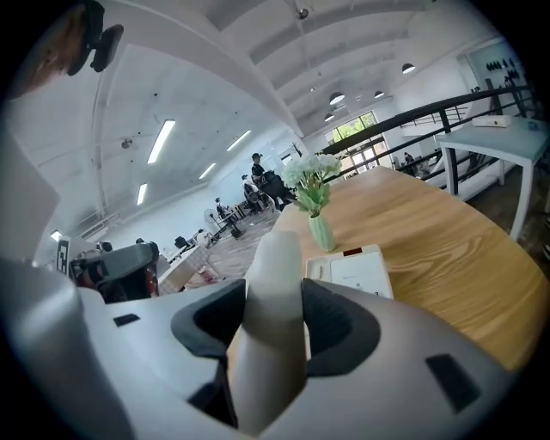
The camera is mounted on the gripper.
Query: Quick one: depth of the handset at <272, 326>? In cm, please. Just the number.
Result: 7.6
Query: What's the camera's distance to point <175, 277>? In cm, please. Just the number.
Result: 143.5
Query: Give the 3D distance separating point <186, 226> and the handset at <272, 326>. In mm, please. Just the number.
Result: 6236
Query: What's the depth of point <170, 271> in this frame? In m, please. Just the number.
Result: 1.419
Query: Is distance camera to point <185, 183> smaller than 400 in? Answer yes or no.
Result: yes
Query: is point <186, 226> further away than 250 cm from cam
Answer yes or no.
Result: yes
